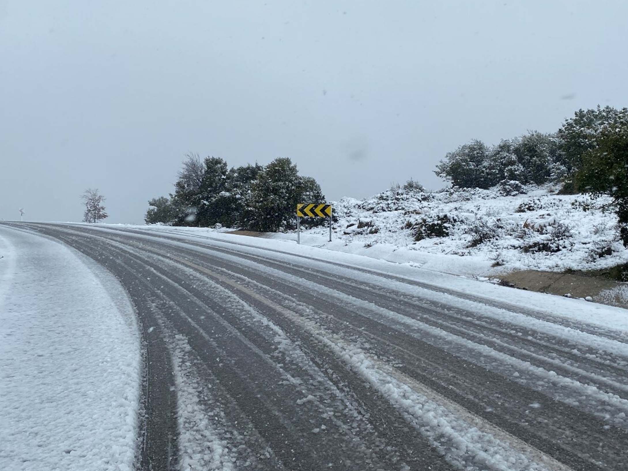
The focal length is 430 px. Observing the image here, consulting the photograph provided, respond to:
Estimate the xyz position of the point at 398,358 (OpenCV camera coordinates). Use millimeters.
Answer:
(865, 1262, 4395)

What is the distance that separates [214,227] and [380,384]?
1009 inches

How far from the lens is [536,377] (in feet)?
12.8

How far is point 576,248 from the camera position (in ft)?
34.3

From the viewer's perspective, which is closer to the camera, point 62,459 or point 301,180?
point 62,459

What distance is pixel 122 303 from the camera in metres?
6.90

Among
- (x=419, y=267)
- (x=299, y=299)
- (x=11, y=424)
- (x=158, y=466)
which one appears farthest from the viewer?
(x=419, y=267)

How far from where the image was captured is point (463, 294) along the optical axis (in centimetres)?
766

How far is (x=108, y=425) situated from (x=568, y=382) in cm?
380

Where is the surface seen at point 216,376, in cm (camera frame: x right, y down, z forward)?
(-91, 132, 403)

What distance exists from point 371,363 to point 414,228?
14.1 m

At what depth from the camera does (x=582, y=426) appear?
3.05m

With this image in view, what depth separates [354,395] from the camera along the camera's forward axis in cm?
355

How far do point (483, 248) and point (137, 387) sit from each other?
1112cm

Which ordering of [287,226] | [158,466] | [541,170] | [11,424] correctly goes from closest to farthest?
1. [158,466]
2. [11,424]
3. [287,226]
4. [541,170]

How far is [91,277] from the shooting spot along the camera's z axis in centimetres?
918

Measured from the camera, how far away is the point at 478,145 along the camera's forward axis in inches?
1314

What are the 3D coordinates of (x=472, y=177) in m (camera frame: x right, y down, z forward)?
(11.63, -4.20, 31.76)

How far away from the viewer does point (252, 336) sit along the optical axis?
5163mm

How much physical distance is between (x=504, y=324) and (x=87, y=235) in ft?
65.3

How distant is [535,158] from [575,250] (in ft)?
70.5

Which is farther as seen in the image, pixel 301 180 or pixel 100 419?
pixel 301 180

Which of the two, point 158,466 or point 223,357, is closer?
point 158,466
